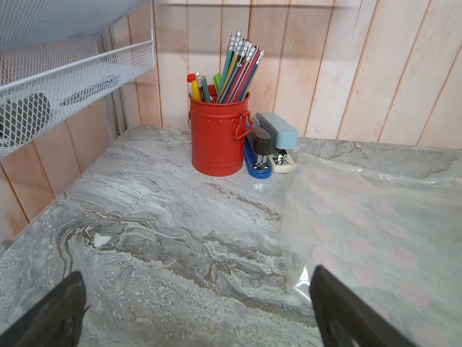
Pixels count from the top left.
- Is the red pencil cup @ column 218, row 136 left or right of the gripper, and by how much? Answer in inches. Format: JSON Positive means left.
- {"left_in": -1.2}
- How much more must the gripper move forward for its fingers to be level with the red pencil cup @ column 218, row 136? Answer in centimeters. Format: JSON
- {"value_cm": 23.8}
